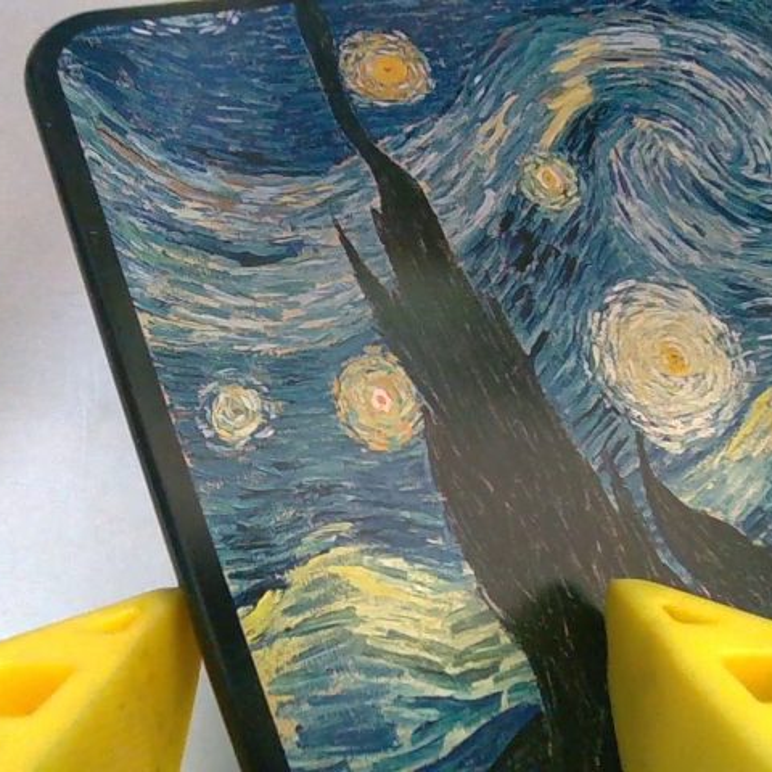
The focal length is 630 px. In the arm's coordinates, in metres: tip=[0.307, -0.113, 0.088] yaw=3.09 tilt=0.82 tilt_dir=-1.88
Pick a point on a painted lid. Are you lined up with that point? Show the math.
Painted lid: at (517, 324)
Going straight down, the gripper lands at: (397, 620)
Gap right in the image ≈ 0.016 m
Gap up in the image ≈ 0.044 m
Image right, in the arm's axes = (cos(yaw), sin(yaw)) = (cos(3.09), sin(3.09)) = (-0.999, 0.052)
Image up, in the arm's axes = (-sin(yaw), cos(yaw)) = (-0.052, -0.999)
Move = gap right × image right + gap up × image up = 0.016 × (-0.999, 0.052) + 0.044 × (-0.052, -0.999) = (-0.018, -0.043) m
Goal = tip + move = (0.307, -0.113) + (-0.018, -0.043) = (0.289, -0.156) m
Distance to move = √((-0.018)² + (-0.043)²) = 0.047 m
Lined up (within 0.02 m)? 0.047 ≥ 0.02, so no
